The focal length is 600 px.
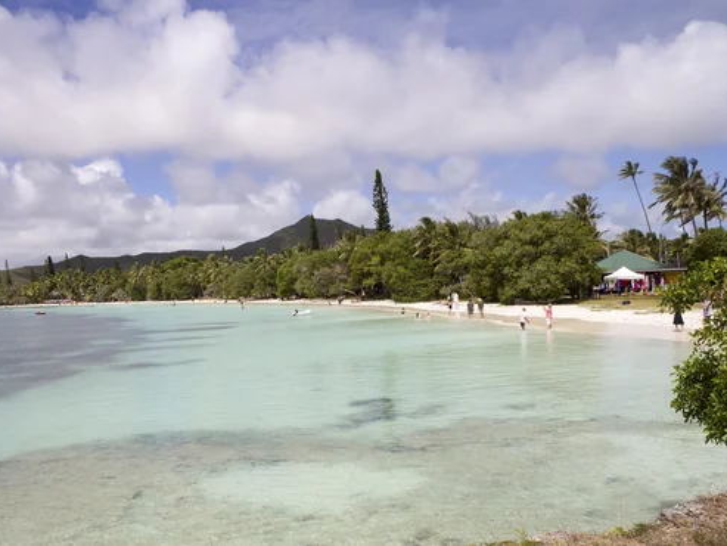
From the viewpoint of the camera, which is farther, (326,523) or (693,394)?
(326,523)

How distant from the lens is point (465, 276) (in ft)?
206

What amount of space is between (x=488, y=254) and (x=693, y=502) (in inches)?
1824

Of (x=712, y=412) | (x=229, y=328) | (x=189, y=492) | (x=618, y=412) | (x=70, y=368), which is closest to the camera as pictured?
(x=712, y=412)

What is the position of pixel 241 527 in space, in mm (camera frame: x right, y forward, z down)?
(-1651, 8048, 3429)

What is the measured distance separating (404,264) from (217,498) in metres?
58.8

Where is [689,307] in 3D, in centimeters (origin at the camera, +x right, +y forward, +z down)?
(342, 648, 37)

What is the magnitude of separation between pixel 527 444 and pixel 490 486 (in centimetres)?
247

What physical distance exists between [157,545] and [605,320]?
101ft

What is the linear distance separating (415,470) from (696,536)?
5267 mm

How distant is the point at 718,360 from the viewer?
629 cm

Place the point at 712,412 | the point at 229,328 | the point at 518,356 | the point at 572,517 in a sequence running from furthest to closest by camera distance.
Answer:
the point at 229,328
the point at 518,356
the point at 572,517
the point at 712,412

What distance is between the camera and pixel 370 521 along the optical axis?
801cm

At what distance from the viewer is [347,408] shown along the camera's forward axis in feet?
51.9

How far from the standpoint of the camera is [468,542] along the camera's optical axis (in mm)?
7106

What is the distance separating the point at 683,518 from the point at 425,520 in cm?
311

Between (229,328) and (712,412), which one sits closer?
(712,412)

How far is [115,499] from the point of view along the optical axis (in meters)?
9.39

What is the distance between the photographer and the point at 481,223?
71.4 metres

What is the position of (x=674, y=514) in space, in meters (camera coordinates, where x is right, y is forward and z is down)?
(3.23, 6.39, 2.51)

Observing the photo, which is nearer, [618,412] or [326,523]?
[326,523]

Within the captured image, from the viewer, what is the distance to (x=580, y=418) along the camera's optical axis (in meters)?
13.2

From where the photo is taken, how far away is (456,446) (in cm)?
1147
